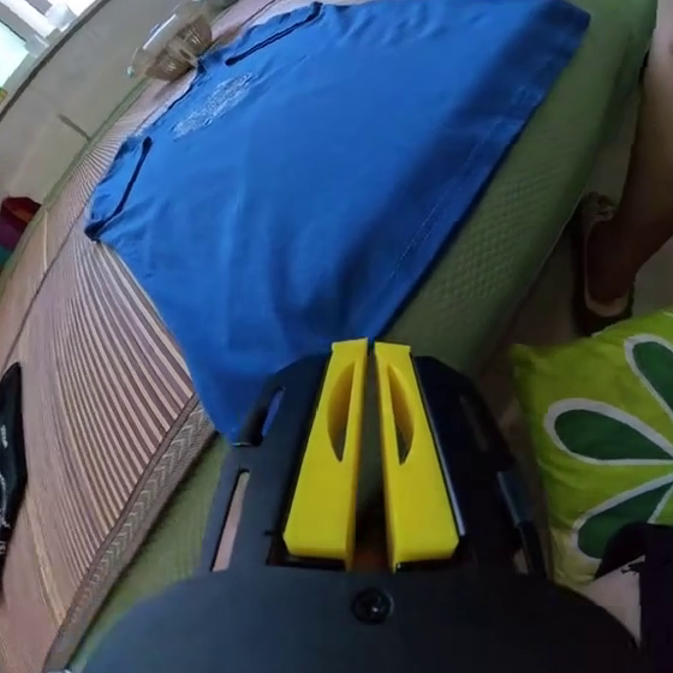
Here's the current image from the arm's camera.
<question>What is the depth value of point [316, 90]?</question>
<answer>0.404m</answer>
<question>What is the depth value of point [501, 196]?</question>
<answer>0.292m</answer>
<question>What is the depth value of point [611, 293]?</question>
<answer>0.602m</answer>
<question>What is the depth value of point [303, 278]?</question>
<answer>0.301m</answer>
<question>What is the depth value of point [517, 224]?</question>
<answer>0.306m</answer>
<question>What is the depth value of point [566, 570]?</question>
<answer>0.268m</answer>
